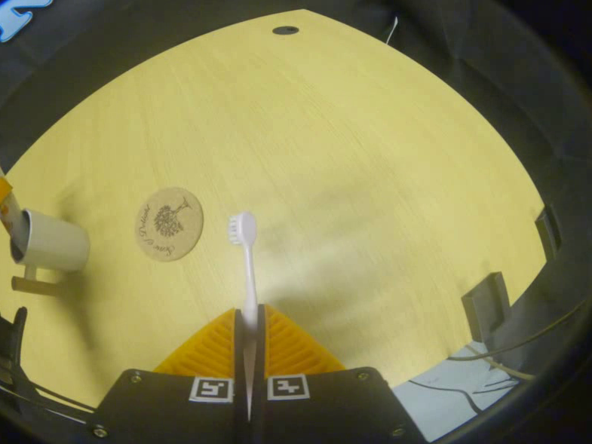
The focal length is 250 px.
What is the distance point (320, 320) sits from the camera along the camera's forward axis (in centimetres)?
22.8

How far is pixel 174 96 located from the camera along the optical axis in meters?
0.35

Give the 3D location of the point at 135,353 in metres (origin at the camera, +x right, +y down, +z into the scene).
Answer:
(-0.189, 0.187, 0.218)

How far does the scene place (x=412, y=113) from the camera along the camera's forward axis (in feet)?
0.94

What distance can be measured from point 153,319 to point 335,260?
0.22 metres

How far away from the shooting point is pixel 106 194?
11.66 inches

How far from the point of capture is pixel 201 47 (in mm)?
405

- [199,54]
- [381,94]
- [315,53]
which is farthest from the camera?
[199,54]

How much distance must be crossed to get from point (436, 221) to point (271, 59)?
0.39 metres

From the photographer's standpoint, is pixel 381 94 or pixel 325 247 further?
pixel 381 94

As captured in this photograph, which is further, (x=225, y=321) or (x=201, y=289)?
(x=201, y=289)

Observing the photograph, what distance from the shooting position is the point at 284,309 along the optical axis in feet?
0.77

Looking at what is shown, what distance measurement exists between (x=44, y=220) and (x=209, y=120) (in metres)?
0.29

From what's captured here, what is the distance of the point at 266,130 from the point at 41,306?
1.753 ft

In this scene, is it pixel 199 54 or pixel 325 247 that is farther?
pixel 199 54

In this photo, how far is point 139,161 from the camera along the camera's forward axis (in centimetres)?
31.1

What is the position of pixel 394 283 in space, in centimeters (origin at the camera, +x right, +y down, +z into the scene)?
(10.2, 6.8, 23.2)

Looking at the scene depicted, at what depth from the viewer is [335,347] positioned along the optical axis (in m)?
0.22

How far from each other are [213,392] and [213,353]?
32 millimetres

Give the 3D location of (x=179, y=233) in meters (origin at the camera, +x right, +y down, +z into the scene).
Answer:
(-0.133, 0.014, 0.265)

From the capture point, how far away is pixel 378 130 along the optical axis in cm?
28.4

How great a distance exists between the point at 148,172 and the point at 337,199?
0.26 meters

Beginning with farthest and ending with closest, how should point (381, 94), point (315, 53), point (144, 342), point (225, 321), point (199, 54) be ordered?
1. point (199, 54)
2. point (315, 53)
3. point (381, 94)
4. point (144, 342)
5. point (225, 321)
